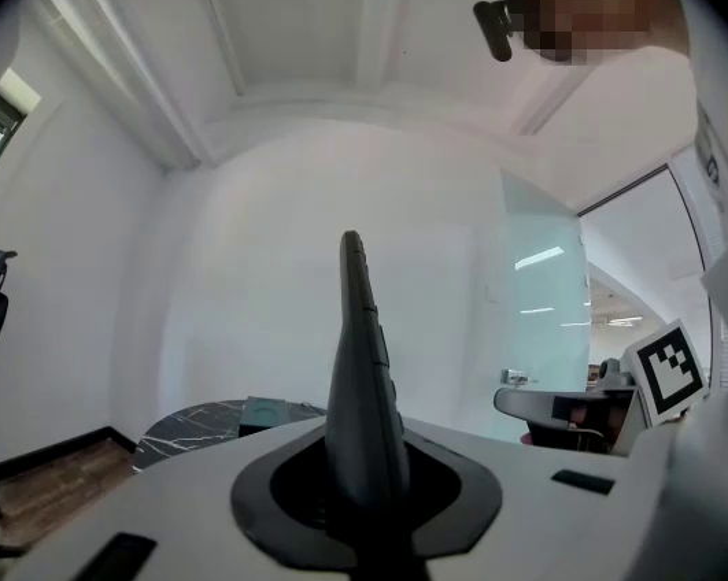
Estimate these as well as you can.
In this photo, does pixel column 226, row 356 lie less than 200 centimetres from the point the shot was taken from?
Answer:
yes
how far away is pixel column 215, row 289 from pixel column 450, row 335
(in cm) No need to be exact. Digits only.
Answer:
126
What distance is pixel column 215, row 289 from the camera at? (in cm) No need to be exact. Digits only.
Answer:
96
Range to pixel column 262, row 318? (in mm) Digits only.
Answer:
953
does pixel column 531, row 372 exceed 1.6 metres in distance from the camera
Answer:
no
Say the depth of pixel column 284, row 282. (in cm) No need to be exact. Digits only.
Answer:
100
